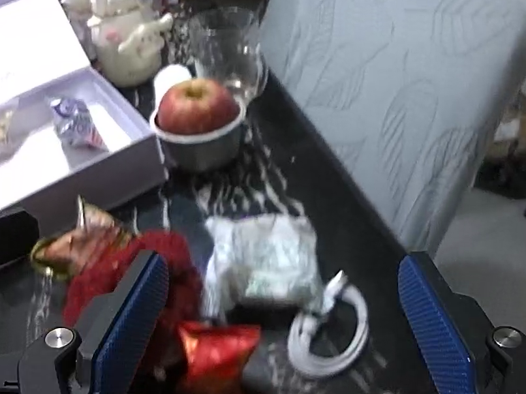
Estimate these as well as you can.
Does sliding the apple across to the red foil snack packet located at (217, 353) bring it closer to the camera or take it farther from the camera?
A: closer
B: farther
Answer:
A
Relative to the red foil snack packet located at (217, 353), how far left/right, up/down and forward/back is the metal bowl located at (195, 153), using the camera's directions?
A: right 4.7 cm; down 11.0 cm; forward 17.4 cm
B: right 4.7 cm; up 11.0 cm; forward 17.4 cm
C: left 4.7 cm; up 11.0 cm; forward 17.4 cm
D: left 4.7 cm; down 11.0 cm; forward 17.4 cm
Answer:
C
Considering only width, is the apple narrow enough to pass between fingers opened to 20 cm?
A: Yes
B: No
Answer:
A
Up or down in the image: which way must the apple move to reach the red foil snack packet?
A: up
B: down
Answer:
B
